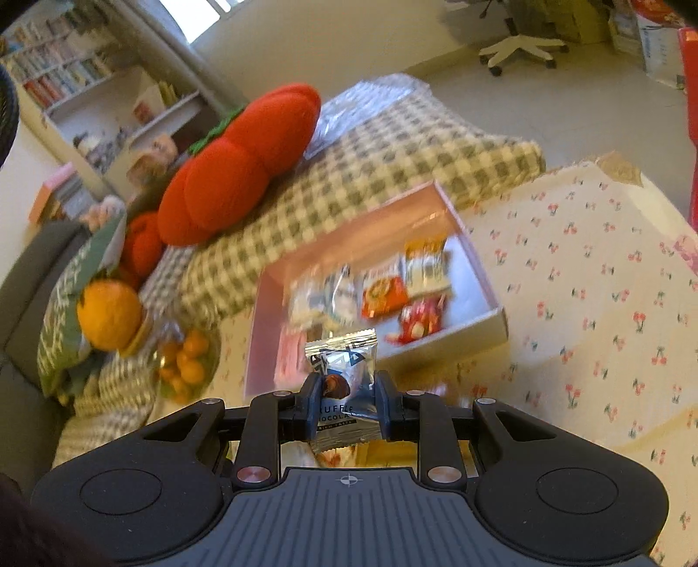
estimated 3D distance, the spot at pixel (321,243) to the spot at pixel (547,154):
35.2 in
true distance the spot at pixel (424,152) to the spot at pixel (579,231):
8.2 in
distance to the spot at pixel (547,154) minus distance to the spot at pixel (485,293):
21.9 in
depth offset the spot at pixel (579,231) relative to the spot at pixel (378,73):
-58.5 in
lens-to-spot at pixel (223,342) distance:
18.4 in
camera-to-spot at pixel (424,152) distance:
14.4 in
